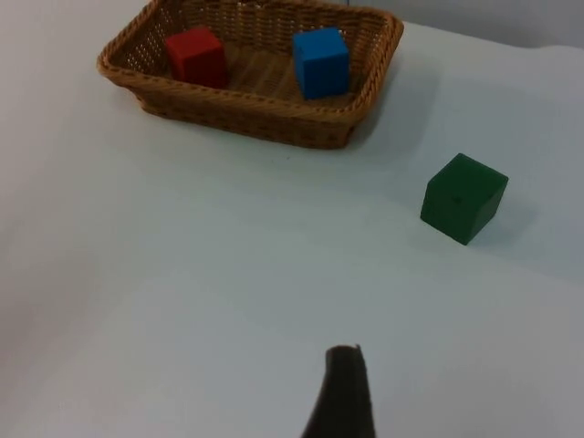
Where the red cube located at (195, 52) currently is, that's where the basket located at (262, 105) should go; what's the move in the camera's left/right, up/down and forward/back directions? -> left 7.2 centimeters, up 6.8 centimeters, forward 5.8 centimeters
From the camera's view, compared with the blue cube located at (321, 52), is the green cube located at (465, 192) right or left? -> right
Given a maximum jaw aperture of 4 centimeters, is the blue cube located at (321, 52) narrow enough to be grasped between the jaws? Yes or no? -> no
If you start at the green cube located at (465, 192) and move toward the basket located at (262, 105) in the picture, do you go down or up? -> up
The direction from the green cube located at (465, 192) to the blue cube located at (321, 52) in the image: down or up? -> up
